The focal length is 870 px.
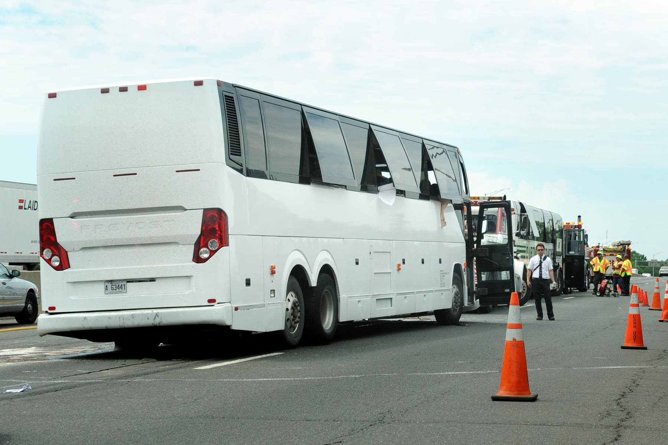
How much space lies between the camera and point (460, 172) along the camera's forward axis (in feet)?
63.7

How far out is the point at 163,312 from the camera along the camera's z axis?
10.7 metres

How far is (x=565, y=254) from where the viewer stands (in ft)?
144

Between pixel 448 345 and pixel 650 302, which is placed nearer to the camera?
pixel 448 345

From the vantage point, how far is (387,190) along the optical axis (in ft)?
50.4

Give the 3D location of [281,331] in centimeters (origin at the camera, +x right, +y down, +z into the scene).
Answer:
(-73, 152, 1219)

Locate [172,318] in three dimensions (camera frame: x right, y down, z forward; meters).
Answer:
(-1.97, 1.17, 10.62)

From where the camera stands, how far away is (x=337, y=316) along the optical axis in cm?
1361

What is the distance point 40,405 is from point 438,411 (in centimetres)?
340

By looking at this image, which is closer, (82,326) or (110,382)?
(110,382)

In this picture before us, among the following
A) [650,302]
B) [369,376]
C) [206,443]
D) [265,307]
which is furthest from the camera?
[650,302]

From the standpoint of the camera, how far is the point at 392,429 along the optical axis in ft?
21.1

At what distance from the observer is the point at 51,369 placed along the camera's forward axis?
1037 cm

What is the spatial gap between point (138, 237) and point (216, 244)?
1007 millimetres

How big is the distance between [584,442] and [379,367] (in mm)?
4441

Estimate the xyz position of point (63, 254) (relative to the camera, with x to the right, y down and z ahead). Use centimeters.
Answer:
(-345, 41, 1113)

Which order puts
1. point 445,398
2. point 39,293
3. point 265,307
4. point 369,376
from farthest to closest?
point 39,293 > point 265,307 > point 369,376 > point 445,398

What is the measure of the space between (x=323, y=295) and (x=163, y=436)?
717cm

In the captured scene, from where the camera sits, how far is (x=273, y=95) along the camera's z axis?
12.4m

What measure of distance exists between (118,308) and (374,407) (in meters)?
4.64

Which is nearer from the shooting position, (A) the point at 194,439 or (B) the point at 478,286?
(A) the point at 194,439

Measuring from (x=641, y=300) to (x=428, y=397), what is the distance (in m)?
24.1

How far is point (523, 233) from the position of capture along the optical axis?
103 feet
